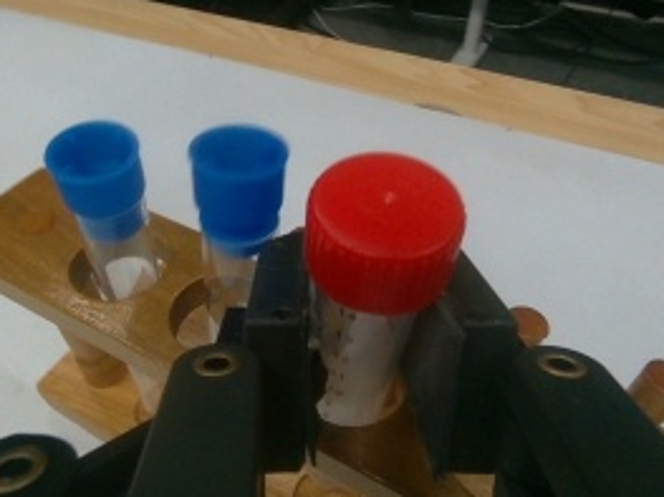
[INFO] the wooden rack @ x=6, y=245 camera distance: 5 inches
[INFO] straight-line distance the wooden rack @ x=6, y=245 to the point at x=236, y=150: 3 inches
[INFO] closest between the point at x=440, y=51 and the point at x=104, y=124: the point at x=104, y=124
[INFO] depth to the point at x=238, y=21: 18 inches
[INFO] the point at x=463, y=39 depth (from camera): 68 inches
[INFO] distance from the point at x=238, y=21 to the point at x=180, y=16: 2 inches
[INFO] nearer of the point at x=236, y=150 and the point at x=180, y=16: the point at x=236, y=150
[INFO] dist the point at x=440, y=51 to the point at x=132, y=185: 68 inches
